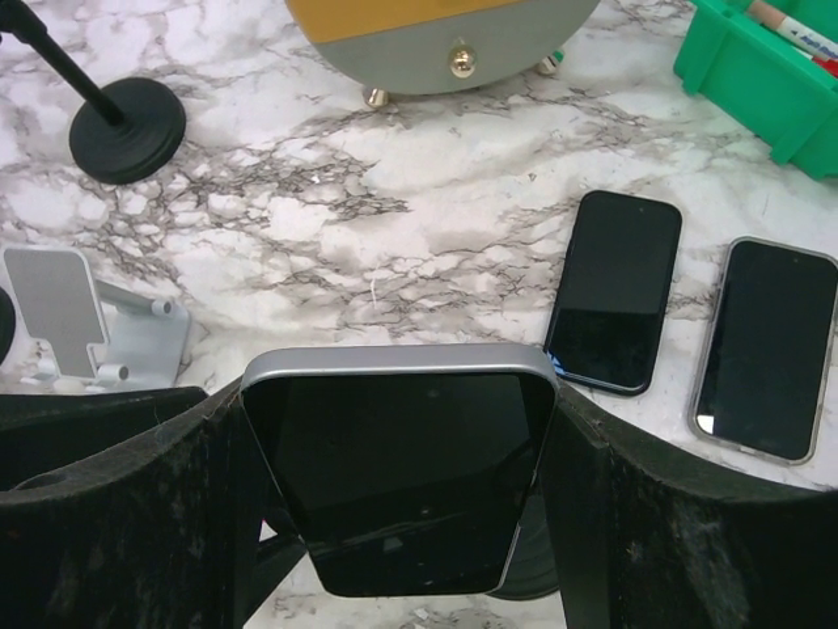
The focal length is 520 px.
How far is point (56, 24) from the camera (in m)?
0.556
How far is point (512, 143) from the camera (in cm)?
43.2
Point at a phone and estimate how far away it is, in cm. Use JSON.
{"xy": [606, 321], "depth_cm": 36.6}
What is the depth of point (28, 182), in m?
0.493
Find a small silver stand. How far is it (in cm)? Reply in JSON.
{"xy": [59, 298], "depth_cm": 32.8}
